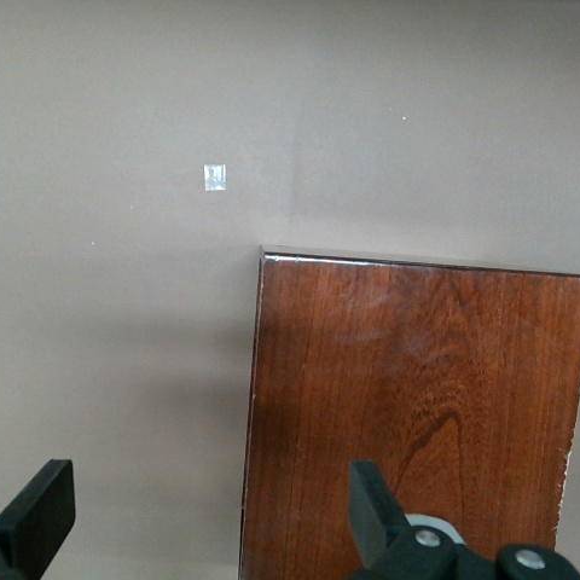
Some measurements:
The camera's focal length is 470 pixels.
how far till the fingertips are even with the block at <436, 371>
approximately 199 millimetres
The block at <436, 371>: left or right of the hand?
right
